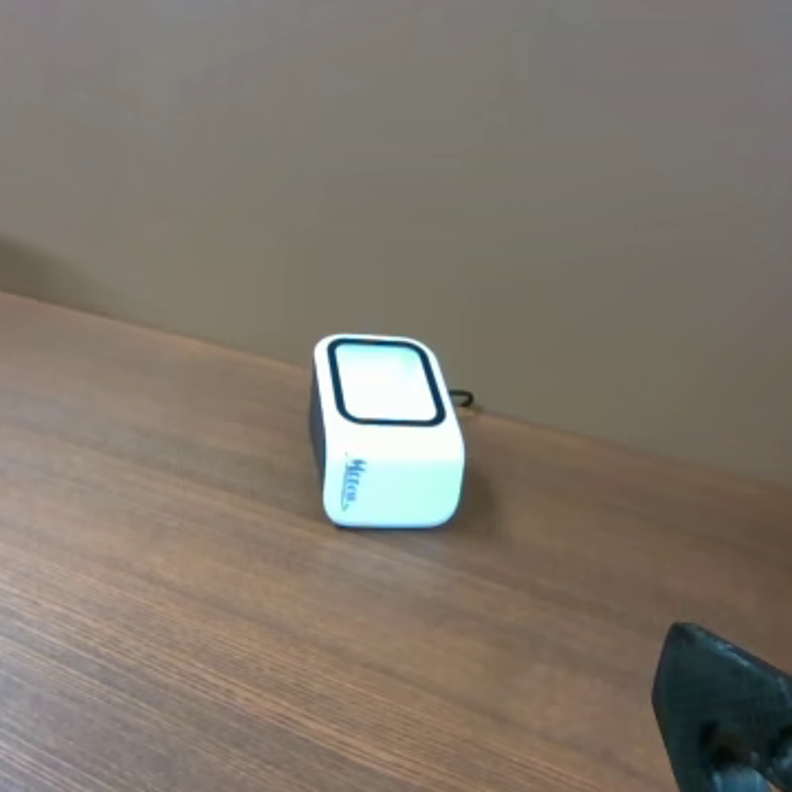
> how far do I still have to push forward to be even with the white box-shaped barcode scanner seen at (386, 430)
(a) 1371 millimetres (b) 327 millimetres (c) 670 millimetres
b
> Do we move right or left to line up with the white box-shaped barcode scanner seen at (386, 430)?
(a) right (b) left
a
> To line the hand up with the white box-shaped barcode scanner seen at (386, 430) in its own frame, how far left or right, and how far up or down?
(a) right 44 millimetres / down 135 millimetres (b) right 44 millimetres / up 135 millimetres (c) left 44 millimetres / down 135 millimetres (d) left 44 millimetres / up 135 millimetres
a
